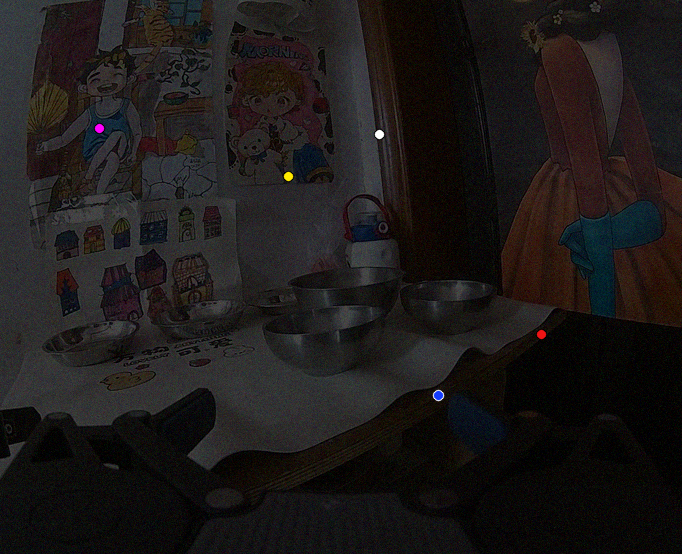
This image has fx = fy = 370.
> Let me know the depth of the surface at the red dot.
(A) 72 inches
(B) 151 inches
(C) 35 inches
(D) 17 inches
D
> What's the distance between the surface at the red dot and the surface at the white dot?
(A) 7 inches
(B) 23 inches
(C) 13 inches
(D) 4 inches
B
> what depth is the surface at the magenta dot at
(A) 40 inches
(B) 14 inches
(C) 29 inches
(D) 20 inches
D
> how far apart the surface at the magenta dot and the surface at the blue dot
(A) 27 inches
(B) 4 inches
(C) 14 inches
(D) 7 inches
A
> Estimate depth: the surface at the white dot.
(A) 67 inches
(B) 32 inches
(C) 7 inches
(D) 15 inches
B
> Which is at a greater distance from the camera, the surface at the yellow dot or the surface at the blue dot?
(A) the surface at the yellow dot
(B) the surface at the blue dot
A
